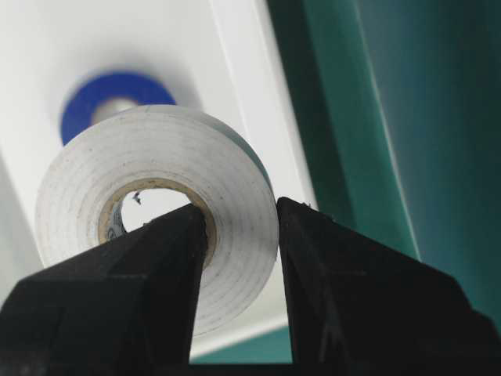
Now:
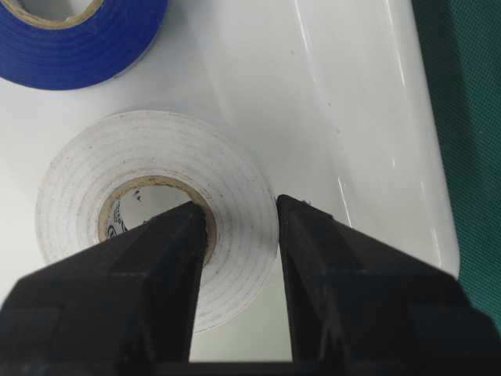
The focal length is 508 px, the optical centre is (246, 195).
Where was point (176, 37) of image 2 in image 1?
hidden
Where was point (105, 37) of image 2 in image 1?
hidden
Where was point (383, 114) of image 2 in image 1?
hidden
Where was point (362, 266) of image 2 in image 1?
on the gripper
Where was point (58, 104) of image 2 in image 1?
hidden
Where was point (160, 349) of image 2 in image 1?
on the gripper
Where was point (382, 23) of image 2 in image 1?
[285, 163]
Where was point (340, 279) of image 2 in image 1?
on the gripper
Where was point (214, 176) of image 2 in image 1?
moved
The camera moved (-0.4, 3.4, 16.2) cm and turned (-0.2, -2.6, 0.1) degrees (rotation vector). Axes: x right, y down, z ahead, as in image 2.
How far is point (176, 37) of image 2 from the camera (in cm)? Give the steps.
Same point in image 1: hidden, so can't triangulate
Estimated depth ≈ 19.2 cm
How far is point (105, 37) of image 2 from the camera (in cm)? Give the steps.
Same point in image 1: hidden, so can't triangulate
Estimated depth ≈ 17.0 cm
